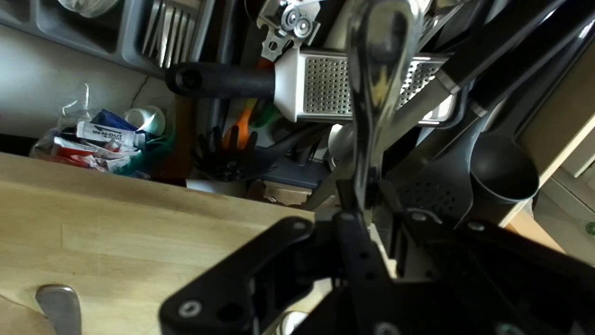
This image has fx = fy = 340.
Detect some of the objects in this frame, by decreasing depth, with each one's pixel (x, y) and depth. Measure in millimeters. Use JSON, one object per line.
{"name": "black ladle", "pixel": [502, 171], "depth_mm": 369}
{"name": "orange plastic utensil", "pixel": [242, 123], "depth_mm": 331}
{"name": "clear plastic bag", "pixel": [84, 136], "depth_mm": 310}
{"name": "metal grater", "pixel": [327, 90], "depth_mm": 309}
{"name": "gray cutlery tray", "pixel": [116, 36], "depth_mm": 281}

